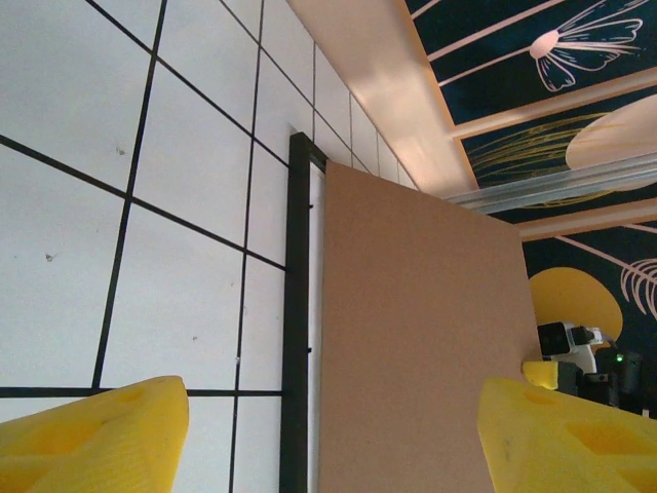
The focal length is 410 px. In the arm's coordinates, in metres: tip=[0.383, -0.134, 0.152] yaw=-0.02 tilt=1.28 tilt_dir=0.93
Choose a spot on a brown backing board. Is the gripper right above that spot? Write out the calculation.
Brown backing board: pixel (429, 312)
Spot straight below the gripper: (2, 411)
Gap right in the picture ≈ 0.322 m
Gap up in the picture ≈ 0.109 m
Picture right, in the arm's axes = (cos(yaw), sin(yaw)) = (cos(-0.02), sin(-0.02)) = (1.000, -0.020)
Picture up, in the arm's axes = (-sin(yaw), cos(yaw)) = (0.020, 1.000)
Move = gap right · picture right + gap up · picture up = 0.322 · (1.000, -0.020) + 0.109 · (0.020, 1.000) = (0.324, 0.103) m
Target = tip + move = (0.383, -0.134) + (0.324, 0.103) = (0.707, -0.031) m
Distance to move = √(0.324² + 0.103²) = 0.340 m
Lined up (within 0.02 m)? 0.340 ≥ 0.02, so no
